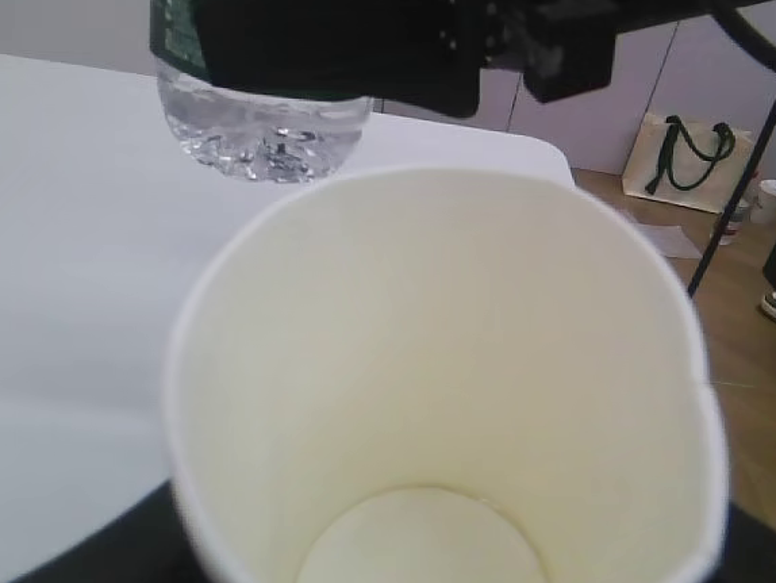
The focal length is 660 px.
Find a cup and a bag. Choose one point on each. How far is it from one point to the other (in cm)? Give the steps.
Cup: pixel (773, 194), depth ≈ 210.9 cm
Bag: pixel (695, 171), depth ≈ 213.9 cm
Offset in the image plane ≈ 24.5 cm
Depth offset = 213.9 - 210.9 = 3.0 cm
Straight-line distance = √(offset in the image plane² + depth offset²) = √(24.5² + 3.0²) = 24.7 cm
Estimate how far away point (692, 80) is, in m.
2.044
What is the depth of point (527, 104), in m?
2.089
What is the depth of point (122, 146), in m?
0.423
